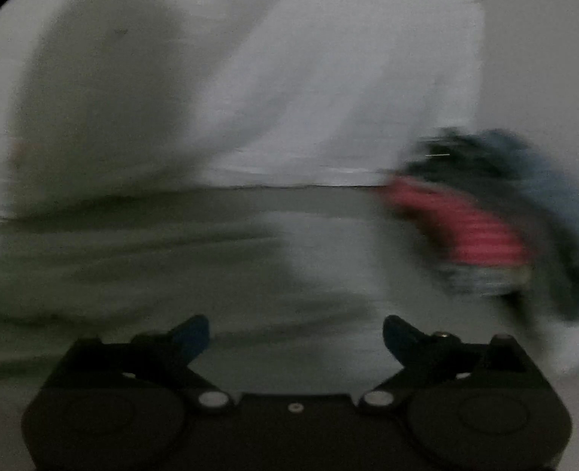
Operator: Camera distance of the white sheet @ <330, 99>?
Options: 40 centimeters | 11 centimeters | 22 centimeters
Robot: 40 centimeters
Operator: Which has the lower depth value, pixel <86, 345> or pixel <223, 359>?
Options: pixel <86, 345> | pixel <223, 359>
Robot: pixel <86, 345>
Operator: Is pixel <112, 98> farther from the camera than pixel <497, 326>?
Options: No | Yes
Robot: Yes
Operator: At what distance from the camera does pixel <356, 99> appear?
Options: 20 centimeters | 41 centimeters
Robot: 41 centimeters
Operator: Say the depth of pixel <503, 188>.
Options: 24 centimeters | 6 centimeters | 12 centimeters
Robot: 24 centimeters
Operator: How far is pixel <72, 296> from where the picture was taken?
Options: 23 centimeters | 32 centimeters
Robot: 23 centimeters
